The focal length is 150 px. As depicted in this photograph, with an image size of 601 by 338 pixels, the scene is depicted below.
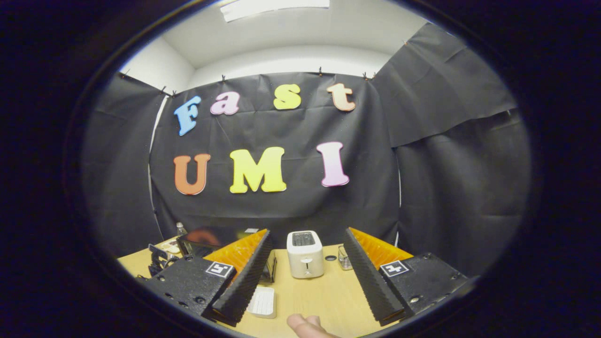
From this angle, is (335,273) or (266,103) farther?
(266,103)

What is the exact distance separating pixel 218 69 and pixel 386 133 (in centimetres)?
159.1

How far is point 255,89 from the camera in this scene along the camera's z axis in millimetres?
922

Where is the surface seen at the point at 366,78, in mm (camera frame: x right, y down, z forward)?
(532, -878, 927)

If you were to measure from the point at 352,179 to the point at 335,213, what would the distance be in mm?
256

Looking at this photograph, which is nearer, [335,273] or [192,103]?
[335,273]

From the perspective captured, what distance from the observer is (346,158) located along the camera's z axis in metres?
0.881

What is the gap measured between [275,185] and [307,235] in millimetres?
388

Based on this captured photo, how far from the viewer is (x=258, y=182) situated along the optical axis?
34.47 inches

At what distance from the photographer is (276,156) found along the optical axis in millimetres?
902

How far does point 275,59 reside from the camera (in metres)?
1.020

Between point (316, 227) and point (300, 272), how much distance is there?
402mm

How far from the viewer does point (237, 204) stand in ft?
2.769

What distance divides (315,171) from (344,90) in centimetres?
71.2

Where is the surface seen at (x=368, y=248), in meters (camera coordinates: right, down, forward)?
(0.056, 0.072, 0.102)

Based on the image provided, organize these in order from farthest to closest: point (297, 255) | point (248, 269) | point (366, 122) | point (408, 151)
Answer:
point (366, 122), point (408, 151), point (297, 255), point (248, 269)

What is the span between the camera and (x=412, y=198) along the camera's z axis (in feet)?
2.301

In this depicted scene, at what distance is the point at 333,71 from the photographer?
0.964 m

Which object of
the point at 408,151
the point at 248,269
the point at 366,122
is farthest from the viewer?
the point at 366,122

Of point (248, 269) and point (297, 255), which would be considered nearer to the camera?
point (248, 269)

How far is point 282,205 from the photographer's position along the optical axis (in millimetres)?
862

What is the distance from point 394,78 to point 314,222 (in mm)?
1200

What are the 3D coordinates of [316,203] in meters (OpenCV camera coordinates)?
(0.086, 0.202, 0.857)
